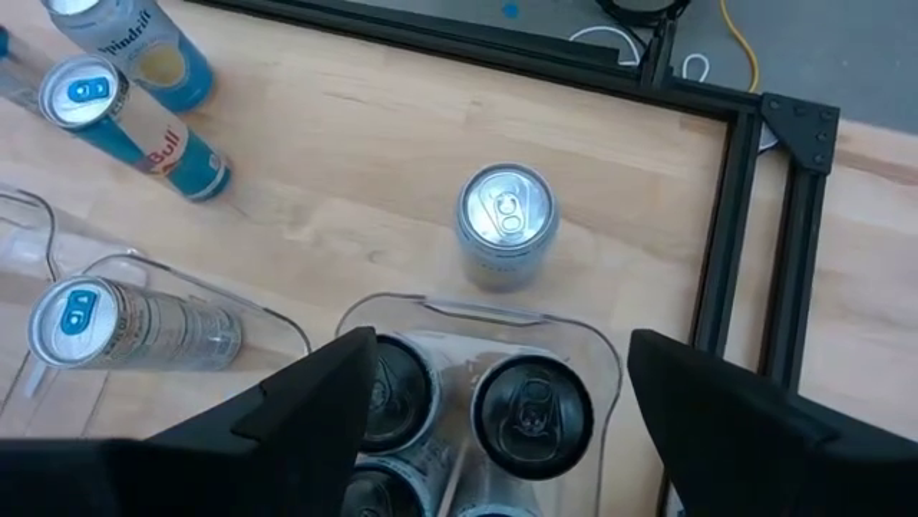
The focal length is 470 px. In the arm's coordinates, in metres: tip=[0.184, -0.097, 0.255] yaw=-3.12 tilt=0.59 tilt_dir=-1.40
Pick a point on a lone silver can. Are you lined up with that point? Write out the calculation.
Lone silver can: pixel (505, 223)
Spot straight below the gripper: (507, 352)
Error right in the picture ≈ 0.001 m
Error up in the picture ≈ 0.076 m
Picture right, in the arm's axes = (cos(yaw), sin(yaw)) = (cos(-3.12), sin(-3.12)) = (-1.000, -0.022)
Picture up, in the arm's axes = (-sin(yaw), cos(yaw)) = (0.022, -1.000)
Move = error right × picture right + error up × picture up = 0.001 × (-1.000, -0.022) + 0.076 × (0.022, -1.000) = (0.001, -0.076) m
Target = tip + move = (0.184, -0.097) + (0.001, -0.076) = (0.185, -0.173) m
Length of the move = √(0.001² + (-0.076)²) = 0.076 m
Lined up (within 0.02 m)? 0.076 ≥ 0.02, so no
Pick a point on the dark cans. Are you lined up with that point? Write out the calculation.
Dark cans: pixel (531, 402)
Spot straight below the gripper: (507, 352)
Error right in the picture ≈ 0.011 m
Error up in the picture ≈ -0.022 m
Picture right, in the arm's axes = (cos(yaw), sin(yaw)) = (cos(-3.12), sin(-3.12)) = (-1.000, -0.022)
Picture up, in the arm's axes = (-sin(yaw), cos(yaw)) = (0.022, -1.000)
Move = error right × picture right + error up × picture up = 0.011 × (-1.000, -0.022) + (-0.022) × (0.022, -1.000) = (-0.011, 0.022) m
Target = tip + move = (0.184, -0.097) + (-0.011, 0.022) = (0.173, -0.075) m
Length of the move = √((-0.011)² + 0.022²) = 0.025 m
Lined up (within 0.02 m)? 0.025 ≥ 0.02, so no
